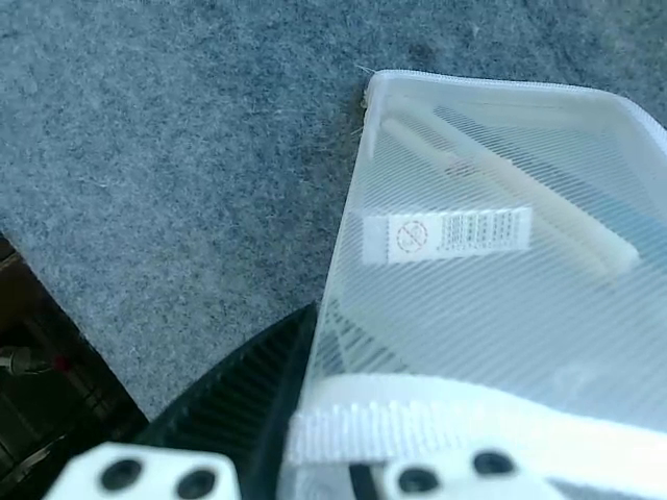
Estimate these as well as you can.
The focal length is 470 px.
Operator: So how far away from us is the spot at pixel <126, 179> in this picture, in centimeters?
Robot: 24.8 cm
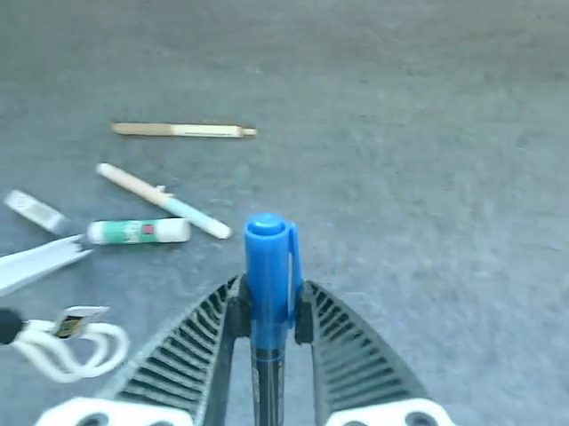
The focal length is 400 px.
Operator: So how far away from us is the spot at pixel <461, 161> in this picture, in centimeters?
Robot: 34.5 cm
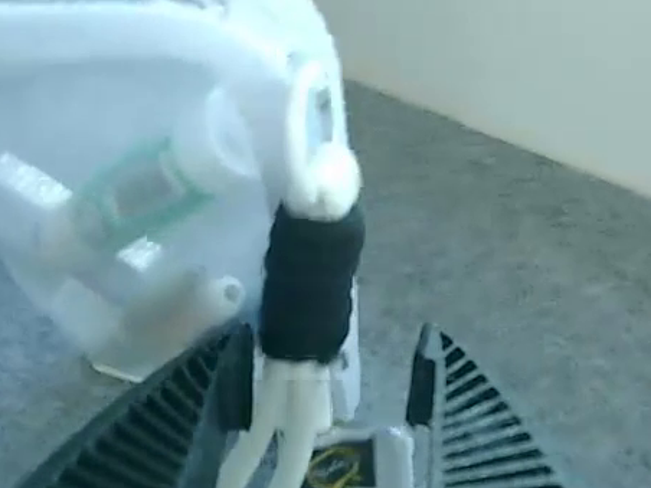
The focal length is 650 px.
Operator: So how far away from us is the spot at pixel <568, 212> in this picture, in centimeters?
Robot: 42.2 cm
